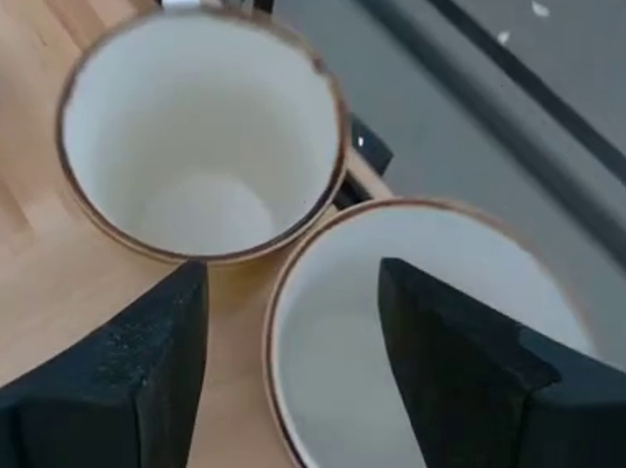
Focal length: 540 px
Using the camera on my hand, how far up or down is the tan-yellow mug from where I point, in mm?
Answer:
7 mm up
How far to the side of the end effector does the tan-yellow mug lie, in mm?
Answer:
27 mm left
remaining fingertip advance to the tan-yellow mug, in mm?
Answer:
85 mm
